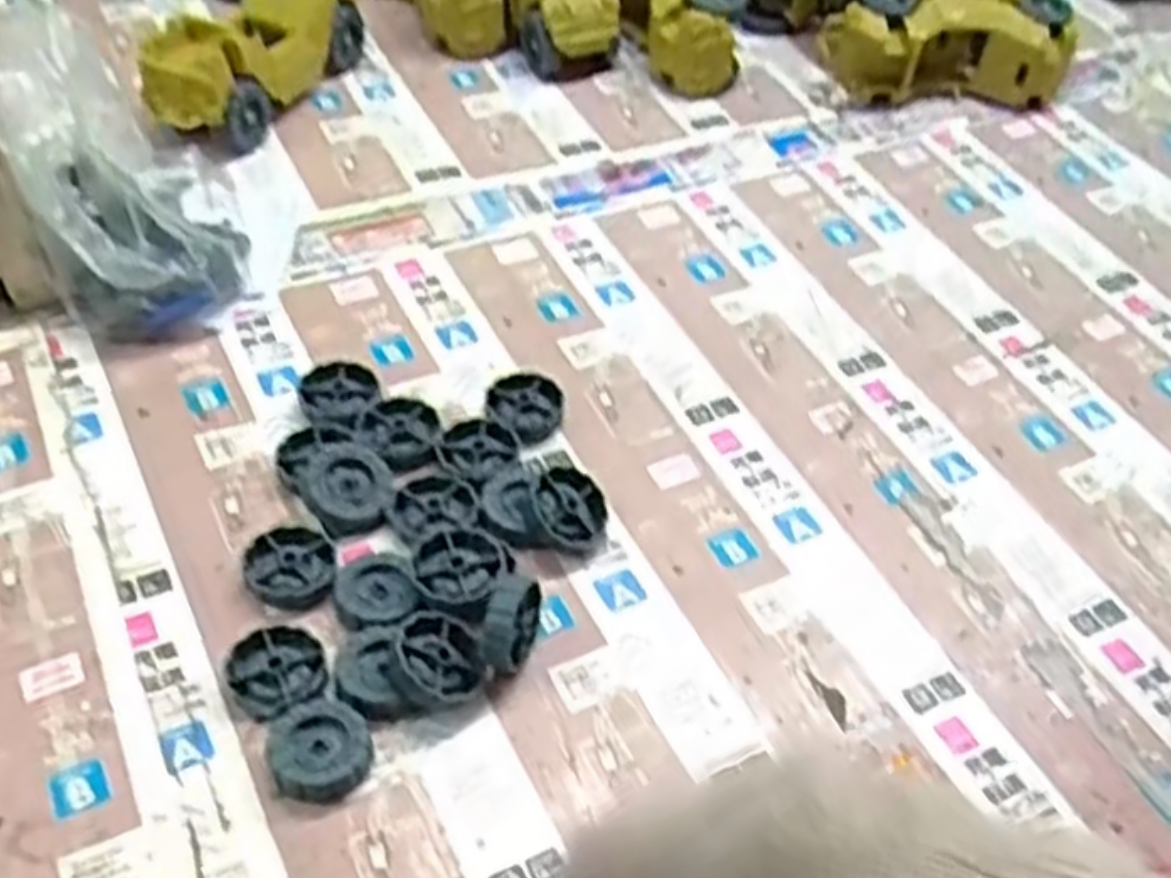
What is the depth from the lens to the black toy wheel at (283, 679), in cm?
44.6
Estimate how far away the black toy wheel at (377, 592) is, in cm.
47.4
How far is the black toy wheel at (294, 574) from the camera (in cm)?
48.1
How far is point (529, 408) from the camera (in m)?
0.548
